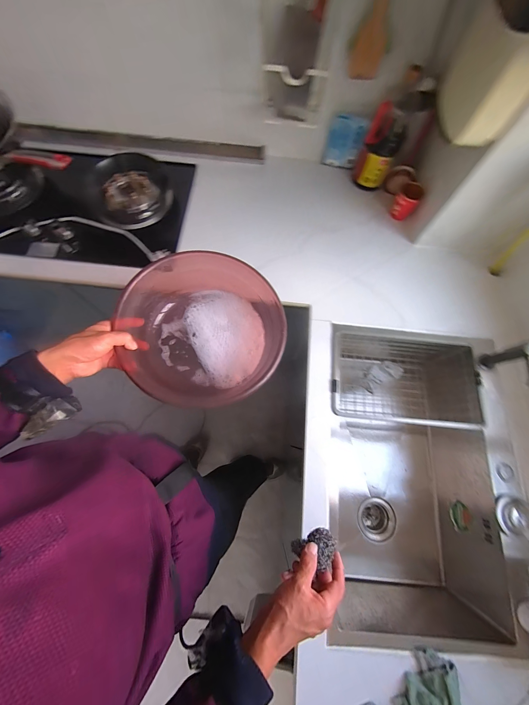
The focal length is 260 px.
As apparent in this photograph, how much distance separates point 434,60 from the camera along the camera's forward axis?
62.9 cm

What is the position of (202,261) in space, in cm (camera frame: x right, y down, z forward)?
(-13.0, -19.2, 54.6)

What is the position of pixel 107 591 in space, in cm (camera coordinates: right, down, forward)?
(-13.8, 21.0, 22.8)

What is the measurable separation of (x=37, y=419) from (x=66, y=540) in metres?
0.25

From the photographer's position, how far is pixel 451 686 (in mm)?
459

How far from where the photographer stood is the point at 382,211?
0.85 m

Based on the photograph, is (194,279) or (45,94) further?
(45,94)

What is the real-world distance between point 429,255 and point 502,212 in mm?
182

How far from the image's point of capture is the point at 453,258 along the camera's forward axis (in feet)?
2.70

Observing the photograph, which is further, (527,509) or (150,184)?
(150,184)

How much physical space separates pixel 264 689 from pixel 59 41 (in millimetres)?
1414

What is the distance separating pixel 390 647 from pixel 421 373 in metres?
0.65

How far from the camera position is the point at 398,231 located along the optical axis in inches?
32.29

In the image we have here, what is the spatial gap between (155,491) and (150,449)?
0.11 m

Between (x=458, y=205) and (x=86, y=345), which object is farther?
(x=458, y=205)

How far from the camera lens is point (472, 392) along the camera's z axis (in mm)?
732

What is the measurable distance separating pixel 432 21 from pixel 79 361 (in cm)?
105.3

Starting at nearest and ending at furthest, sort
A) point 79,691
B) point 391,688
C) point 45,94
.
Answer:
point 79,691 < point 391,688 < point 45,94

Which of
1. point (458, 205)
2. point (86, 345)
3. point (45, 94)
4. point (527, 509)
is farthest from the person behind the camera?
point (45, 94)

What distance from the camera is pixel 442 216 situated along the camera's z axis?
0.71m

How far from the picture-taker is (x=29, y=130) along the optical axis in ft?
3.01

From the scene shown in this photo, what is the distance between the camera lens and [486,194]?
2.133 feet

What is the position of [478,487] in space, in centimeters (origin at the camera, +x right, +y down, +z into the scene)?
(52.5, 33.3, 63.9)
